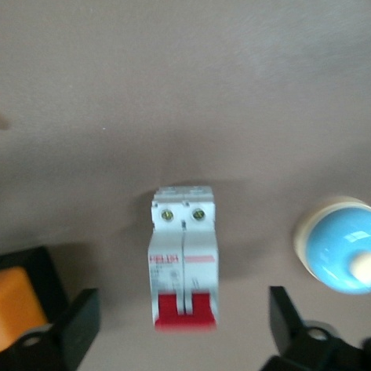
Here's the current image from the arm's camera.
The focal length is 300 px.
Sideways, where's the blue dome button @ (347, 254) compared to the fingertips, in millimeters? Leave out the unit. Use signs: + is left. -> -99
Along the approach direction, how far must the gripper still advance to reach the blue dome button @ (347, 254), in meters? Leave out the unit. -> 0.022
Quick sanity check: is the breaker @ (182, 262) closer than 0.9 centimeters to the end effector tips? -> No.
